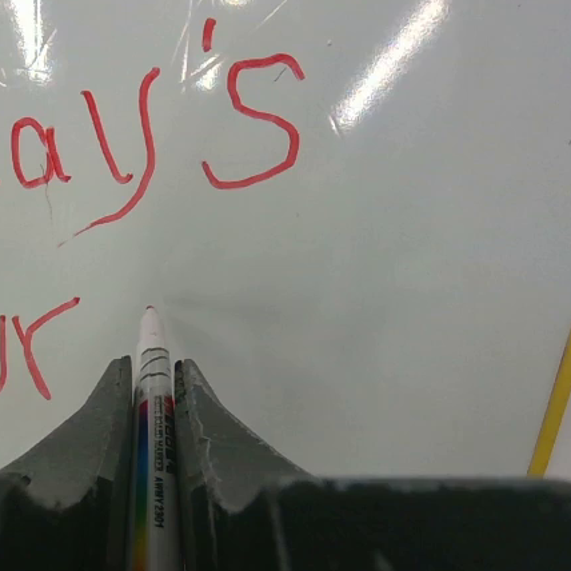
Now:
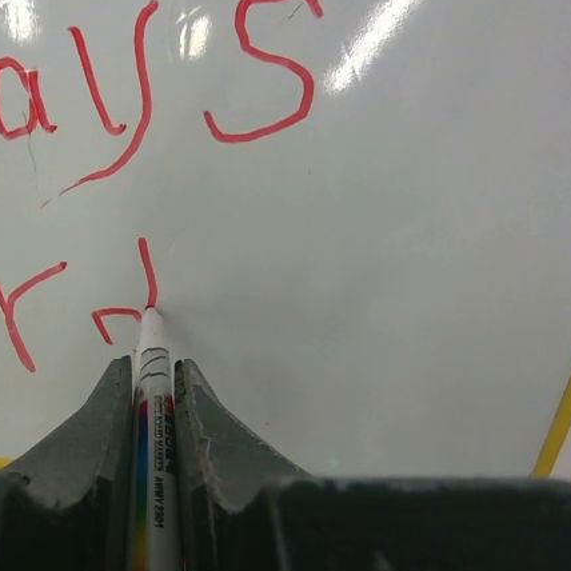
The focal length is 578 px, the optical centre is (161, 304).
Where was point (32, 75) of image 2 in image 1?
[49, 132]
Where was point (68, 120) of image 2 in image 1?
[81, 171]
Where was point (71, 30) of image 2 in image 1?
[83, 93]
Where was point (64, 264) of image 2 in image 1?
[77, 299]
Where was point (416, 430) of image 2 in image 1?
[409, 451]
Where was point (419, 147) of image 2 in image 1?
[396, 190]
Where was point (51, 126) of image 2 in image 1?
[66, 176]
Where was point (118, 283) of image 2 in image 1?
[127, 316]
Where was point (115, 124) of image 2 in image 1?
[122, 174]
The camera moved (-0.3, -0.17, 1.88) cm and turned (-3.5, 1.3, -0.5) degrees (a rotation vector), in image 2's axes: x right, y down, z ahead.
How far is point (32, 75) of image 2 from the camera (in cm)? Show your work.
Match in image 1: (49, 132)
Lens distortion: small
Corrected for the turn = (49, 132) rotated by (3.5, -1.3, 0.5) degrees = (35, 91)
Shift in y = 91 - 75 = 16 px
Pixels from centre = 91 - 304 = -213 px
Depth = (focal length * move down - pixels from centre * move ahead) / shift = (578 * (-0.17) - (-213) * 1.88) / 16 = (-98.26 - (-400.44)) / 16 = 302.18 / 16 = 18.9 cm
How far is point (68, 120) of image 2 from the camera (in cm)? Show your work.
Match in image 1: (81, 171)
Lens distortion: small
Corrected for the turn = (81, 171) rotated by (3.5, -1.3, 0.5) degrees = (68, 132)
Shift in y = 132 - 120 = 12 px
Pixels from centre = 132 - 304 = -172 px
Depth = (focal length * move down - pixels from centre * move ahead) / shift = (578 * (-0.17) - (-172) * 1.88) / 12 = (-98.26 - (-323.36)) / 12 = 225.1 / 12 = 18.8 cm
